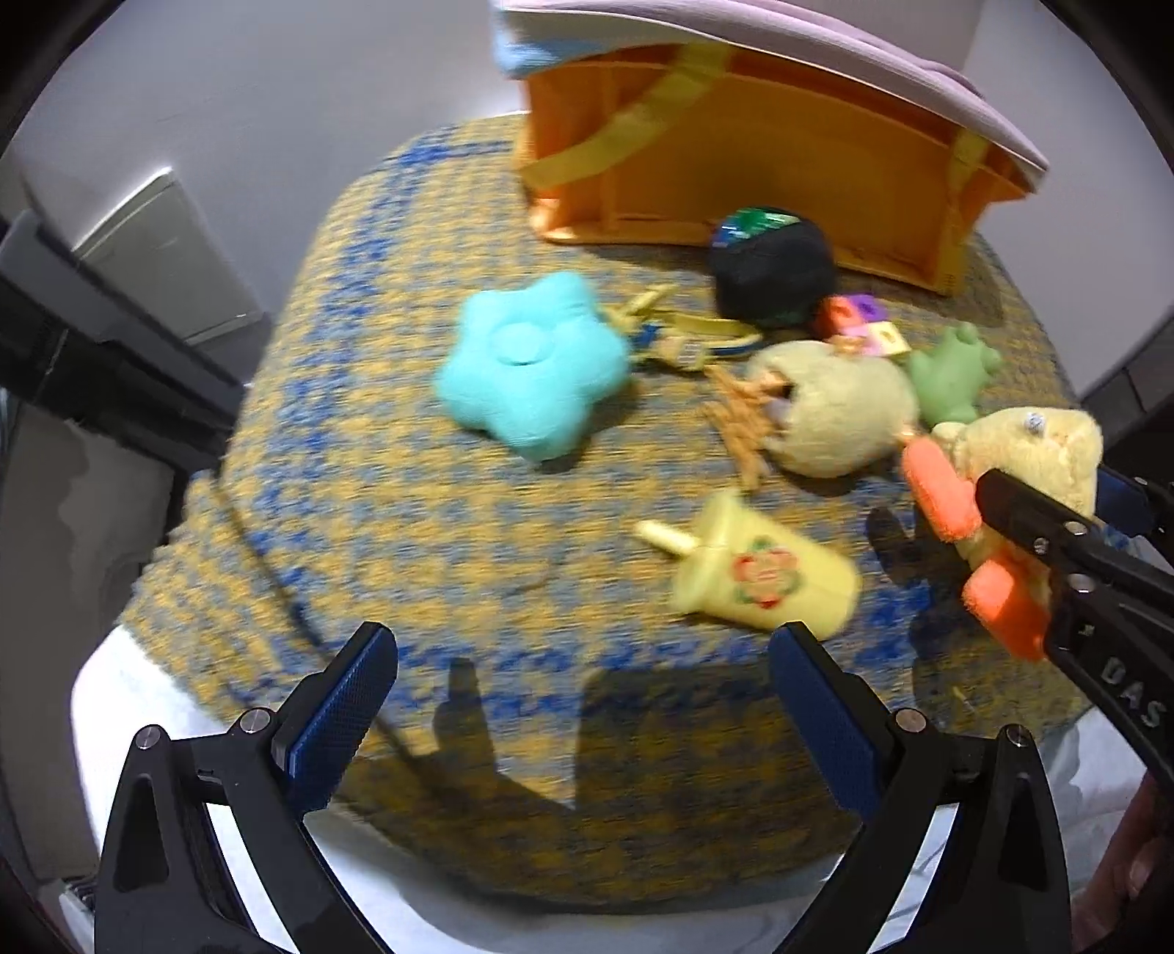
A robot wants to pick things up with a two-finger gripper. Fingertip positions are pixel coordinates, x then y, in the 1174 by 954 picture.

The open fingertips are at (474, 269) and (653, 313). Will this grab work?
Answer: No

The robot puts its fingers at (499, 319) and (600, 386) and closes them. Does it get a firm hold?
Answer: No

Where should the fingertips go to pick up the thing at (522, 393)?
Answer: [[445, 356], [646, 368]]

